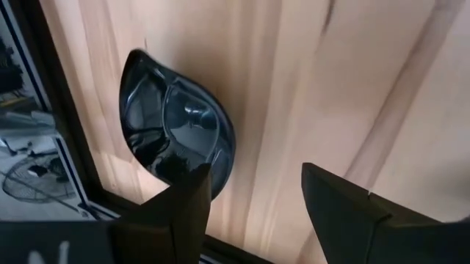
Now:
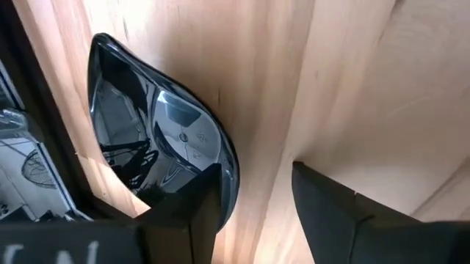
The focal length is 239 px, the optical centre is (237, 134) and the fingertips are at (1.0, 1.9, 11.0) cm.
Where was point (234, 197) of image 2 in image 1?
[230, 167]
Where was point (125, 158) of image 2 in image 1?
[153, 137]
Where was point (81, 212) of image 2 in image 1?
[93, 203]
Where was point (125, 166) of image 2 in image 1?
[151, 144]
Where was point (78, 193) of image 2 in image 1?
[90, 186]
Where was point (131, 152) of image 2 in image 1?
[158, 133]
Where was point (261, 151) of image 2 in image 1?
[247, 131]
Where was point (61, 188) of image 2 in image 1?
[75, 182]
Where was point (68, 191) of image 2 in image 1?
[82, 184]
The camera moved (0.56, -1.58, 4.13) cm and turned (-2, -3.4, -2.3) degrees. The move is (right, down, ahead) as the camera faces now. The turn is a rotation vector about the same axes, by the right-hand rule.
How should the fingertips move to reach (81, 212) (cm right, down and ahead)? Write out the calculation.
Match in image 1: (93, 203)
Lens distortion: small
With the camera's turn undone = (93, 203) rotated by (2, 3.4, 2.3) degrees = (110, 187)
Shift in x = 110 - 81 = 29 px
Pixels from centre = 110 - 237 = -127 px
Depth = (focal length * move right - pixels from centre * move ahead) / shift = (239 * 0.56 - (-127) * 4.13) / 29 = (133.84 - (-524.51)) / 29 = 658.35 / 29 = 22.7 cm
Right of the camera ≈ -15.0 cm
Down from the camera ≈ 7.5 cm
From the fingertips = (right, down, depth) - fingertips = (-15.0, 7.5, 22.7) - (1.0, 1.9, 11.0) = (-16.0, 5.6, 11.7) cm
If I closed now, would that point be between the fingertips? no
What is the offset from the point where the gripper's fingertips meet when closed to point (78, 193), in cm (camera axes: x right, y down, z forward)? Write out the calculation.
Match in image 1: (90, 186)
Lens distortion: small
With the camera's turn undone = (90, 186) rotated by (2, 3.4, 2.3) degrees = (108, 170)
Shift in x = 108 - 78 = 30 px
Pixels from centre = 108 - 237 = -129 px
Depth = (focal length * move right - pixels from centre * move ahead) / shift = (239 * 0.56 - (-129) * 4.13) / 30 = (133.84 - (-532.77)) / 30 = 666.61 / 30 = 22.2 cm
Right of the camera ≈ -15.0 cm
Down from the camera ≈ 5.5 cm
From the fingertips = (right, down, depth) - fingertips = (-15.0, 5.5, 22.2) - (1.0, 1.9, 11.0) = (-16.0, 3.6, 11.2) cm
If I closed now, would that point be between the fingertips? no
